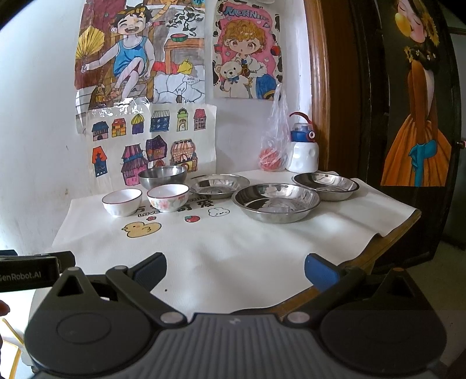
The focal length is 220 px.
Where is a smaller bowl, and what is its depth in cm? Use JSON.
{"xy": [167, 198], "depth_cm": 38.4}
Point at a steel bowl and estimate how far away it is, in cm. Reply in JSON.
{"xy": [272, 203], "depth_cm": 42.3}
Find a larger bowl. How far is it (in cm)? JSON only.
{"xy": [172, 177], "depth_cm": 48.0}
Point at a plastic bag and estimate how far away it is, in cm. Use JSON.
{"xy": [275, 140], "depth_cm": 62.1}
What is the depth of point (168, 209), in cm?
40.2
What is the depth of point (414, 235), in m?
0.936
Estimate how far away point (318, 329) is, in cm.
4.9
